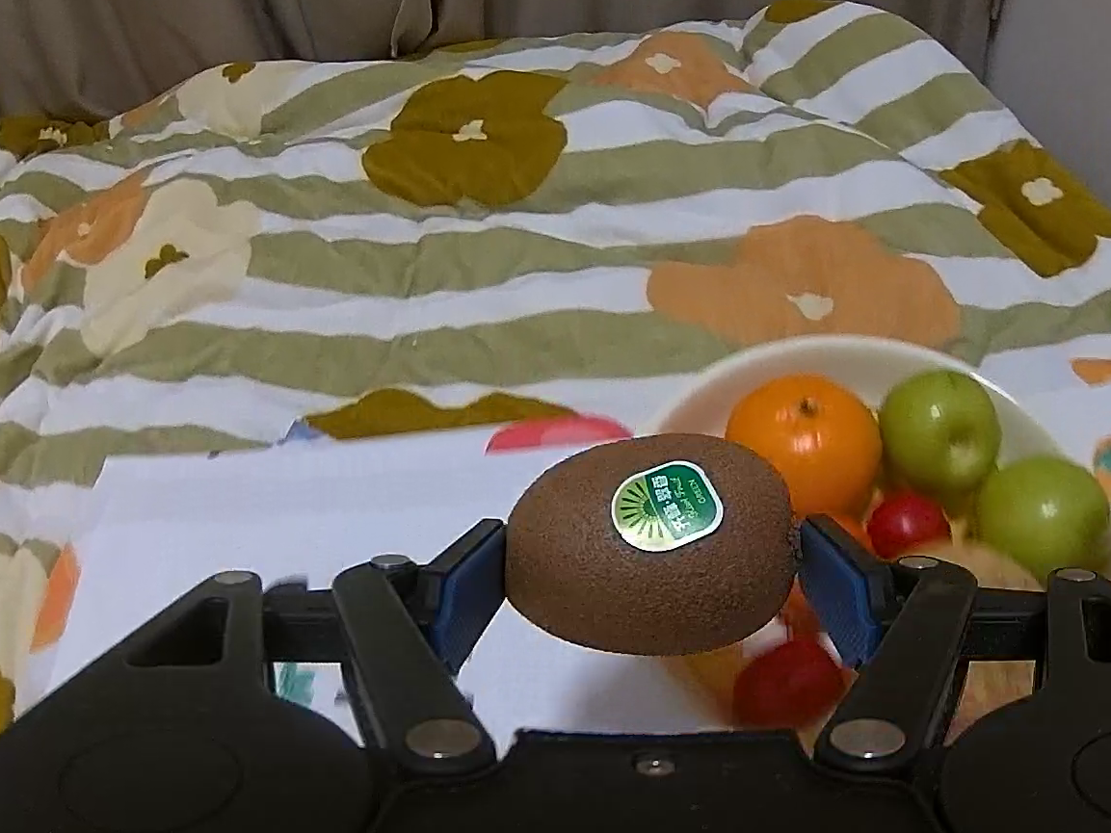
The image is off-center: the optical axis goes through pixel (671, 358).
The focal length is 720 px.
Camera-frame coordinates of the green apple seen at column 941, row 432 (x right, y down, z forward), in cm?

(11.1, 2.4, 26.1)

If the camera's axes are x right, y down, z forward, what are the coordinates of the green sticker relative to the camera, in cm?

(0.3, 2.6, 13.6)

